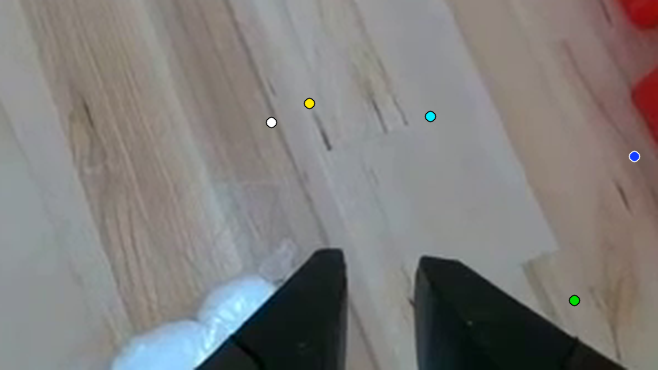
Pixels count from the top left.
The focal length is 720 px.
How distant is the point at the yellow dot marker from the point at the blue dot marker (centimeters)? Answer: approximately 15.9 cm
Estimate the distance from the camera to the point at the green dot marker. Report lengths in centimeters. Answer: approximately 30.6 cm
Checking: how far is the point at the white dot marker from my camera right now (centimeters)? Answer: approximately 28.2 cm
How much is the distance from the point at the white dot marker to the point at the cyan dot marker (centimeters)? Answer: approximately 7.1 cm
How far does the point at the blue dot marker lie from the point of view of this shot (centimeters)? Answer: approximately 33.8 cm
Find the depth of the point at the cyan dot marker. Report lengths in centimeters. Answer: approximately 30.7 cm
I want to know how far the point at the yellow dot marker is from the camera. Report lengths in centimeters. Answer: approximately 29.0 cm
